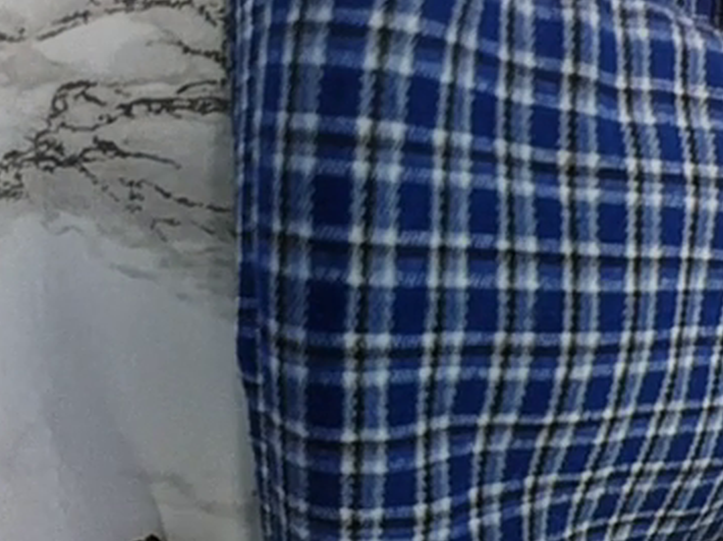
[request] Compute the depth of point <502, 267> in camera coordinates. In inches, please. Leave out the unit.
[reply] 2.4
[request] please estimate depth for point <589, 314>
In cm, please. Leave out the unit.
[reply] 6.5
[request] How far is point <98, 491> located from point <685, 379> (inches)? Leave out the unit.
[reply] 3.4
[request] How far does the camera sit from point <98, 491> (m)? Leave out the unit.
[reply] 0.100
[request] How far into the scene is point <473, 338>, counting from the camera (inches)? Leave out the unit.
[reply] 2.4
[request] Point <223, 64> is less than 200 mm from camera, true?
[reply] yes
